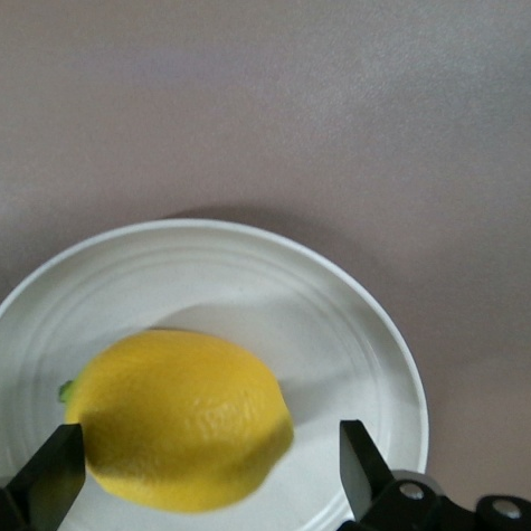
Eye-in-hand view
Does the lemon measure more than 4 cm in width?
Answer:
Yes.
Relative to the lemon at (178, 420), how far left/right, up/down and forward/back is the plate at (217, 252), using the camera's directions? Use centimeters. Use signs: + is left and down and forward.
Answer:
[-1.0, -5.4, +4.1]
